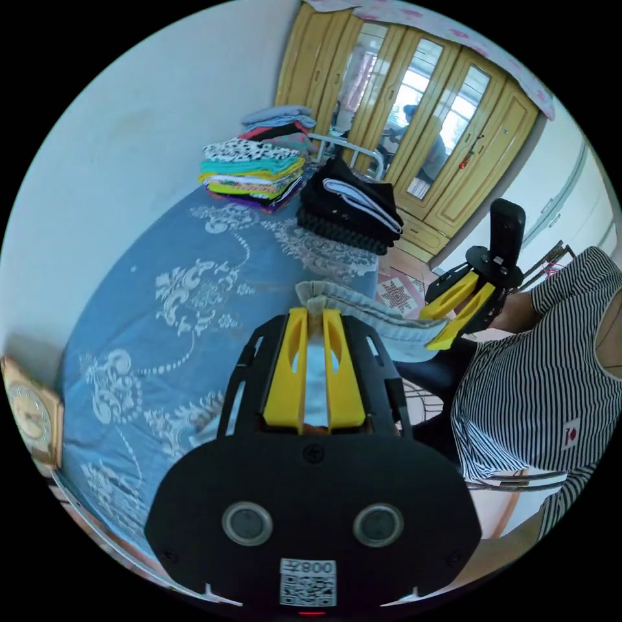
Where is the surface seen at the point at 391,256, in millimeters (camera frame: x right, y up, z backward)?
(999, 789, -2177)

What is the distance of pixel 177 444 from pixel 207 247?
0.858 meters

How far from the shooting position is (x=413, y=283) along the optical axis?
206.7 cm

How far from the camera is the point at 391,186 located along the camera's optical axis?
0.935m

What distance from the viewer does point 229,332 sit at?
0.639 m

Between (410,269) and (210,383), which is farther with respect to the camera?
(410,269)

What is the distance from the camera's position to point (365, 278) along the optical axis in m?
0.885

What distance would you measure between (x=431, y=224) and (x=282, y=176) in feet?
6.503

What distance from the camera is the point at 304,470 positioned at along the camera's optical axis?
43 mm

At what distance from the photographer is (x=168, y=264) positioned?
0.690 meters

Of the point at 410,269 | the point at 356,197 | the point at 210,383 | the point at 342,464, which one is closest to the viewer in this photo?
the point at 342,464

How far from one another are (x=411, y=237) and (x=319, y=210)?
6.204 ft

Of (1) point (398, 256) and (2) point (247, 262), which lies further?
(1) point (398, 256)

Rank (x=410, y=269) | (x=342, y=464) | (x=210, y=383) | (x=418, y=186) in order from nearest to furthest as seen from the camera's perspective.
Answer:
(x=342, y=464) → (x=210, y=383) → (x=418, y=186) → (x=410, y=269)

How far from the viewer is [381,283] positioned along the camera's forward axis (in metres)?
1.893

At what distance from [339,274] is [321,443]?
85.6 centimetres

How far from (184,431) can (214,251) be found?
784 millimetres

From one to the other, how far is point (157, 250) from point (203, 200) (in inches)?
19.10

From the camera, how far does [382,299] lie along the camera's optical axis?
1.801 metres

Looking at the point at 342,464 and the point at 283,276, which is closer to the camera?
the point at 342,464

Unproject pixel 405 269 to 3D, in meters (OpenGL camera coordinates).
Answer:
(1.199, 0.624, -2.166)

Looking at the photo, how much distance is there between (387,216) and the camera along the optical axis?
2.596 feet

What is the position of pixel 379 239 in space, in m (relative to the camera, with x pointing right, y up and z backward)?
(0.355, 0.422, -0.907)
